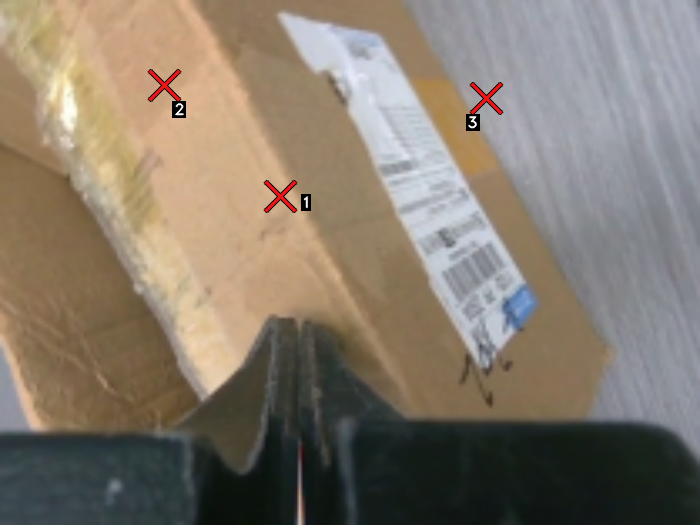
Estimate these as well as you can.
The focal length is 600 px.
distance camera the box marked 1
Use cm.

14.5 cm

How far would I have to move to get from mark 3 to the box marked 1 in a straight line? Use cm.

17.3 cm

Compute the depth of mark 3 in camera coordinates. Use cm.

28.5 cm

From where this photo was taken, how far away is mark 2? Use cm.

15.5 cm

